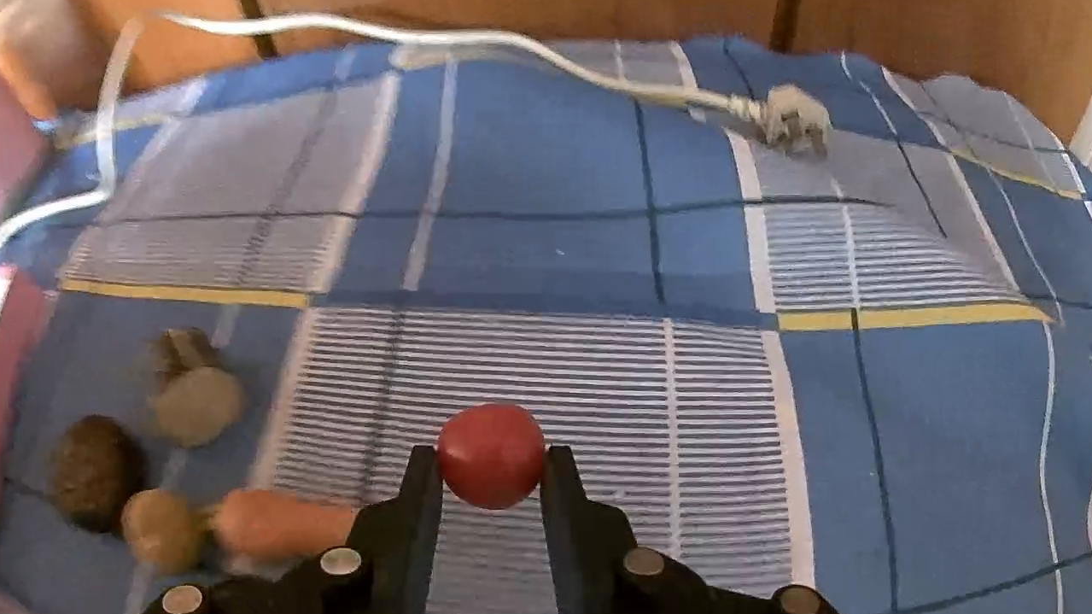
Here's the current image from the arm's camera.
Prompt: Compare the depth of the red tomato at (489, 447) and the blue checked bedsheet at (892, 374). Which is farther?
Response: the blue checked bedsheet

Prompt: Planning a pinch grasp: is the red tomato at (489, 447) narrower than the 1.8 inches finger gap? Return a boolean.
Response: true

